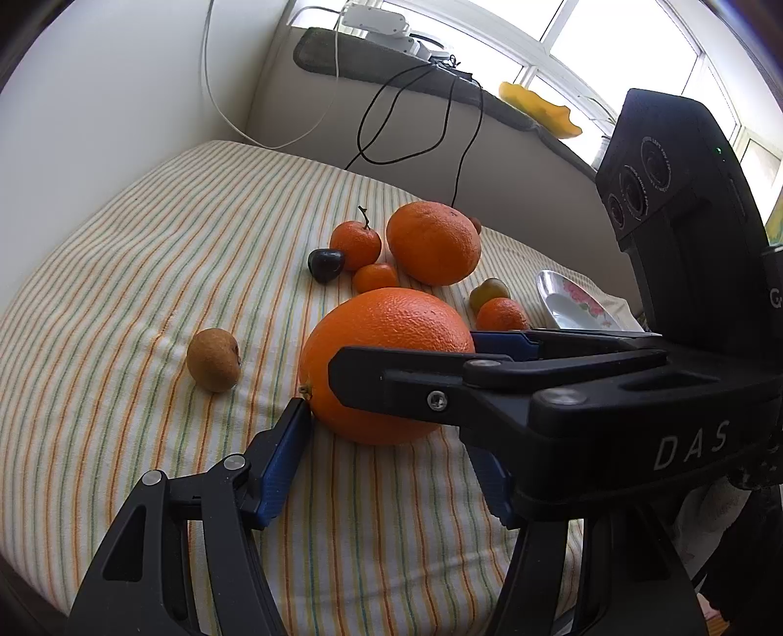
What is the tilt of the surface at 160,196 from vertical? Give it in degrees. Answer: 90 degrees
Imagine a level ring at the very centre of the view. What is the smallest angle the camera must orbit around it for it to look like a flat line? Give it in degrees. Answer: 40 degrees
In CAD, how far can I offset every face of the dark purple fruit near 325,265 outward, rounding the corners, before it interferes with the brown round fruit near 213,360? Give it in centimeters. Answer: 7.9 centimeters
